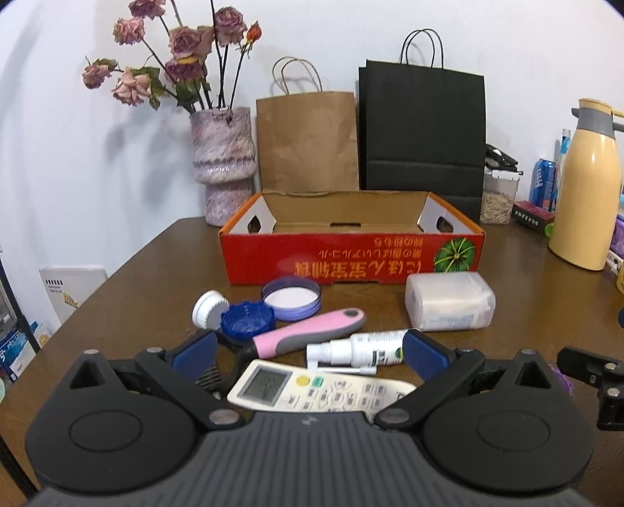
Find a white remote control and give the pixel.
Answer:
(320, 390)

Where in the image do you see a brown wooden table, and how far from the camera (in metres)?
(527,296), 0.312 metres

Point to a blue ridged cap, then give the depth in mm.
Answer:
(248,320), 272 mm

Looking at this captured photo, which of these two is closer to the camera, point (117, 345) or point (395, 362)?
point (395, 362)

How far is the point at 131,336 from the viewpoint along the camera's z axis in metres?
0.275

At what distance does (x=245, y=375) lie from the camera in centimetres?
21.6

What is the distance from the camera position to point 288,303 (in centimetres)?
32.1

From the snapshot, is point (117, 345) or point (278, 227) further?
point (278, 227)

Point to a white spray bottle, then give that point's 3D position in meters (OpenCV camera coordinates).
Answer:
[361, 349], at (0.041, 0.072, 0.225)

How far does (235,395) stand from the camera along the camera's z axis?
197 mm

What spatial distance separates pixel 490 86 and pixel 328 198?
1.705 ft

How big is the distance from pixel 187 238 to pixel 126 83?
325 millimetres

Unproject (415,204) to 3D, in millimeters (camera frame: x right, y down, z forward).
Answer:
(205, -110, 535)

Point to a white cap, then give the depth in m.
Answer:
(206, 308), 0.265 m

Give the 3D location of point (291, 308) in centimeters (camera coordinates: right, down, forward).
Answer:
(-2.0, 5.0, 29.9)

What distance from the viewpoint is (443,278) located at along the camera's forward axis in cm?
28.7

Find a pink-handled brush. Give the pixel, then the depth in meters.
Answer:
[308, 337], 0.249 meters

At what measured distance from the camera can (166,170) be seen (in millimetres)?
651

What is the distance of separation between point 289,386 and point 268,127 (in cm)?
52.8

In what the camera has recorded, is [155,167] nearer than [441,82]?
No

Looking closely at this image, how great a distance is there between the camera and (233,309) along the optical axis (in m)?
0.287

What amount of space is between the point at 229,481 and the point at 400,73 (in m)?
0.603

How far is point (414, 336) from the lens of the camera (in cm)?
12.6
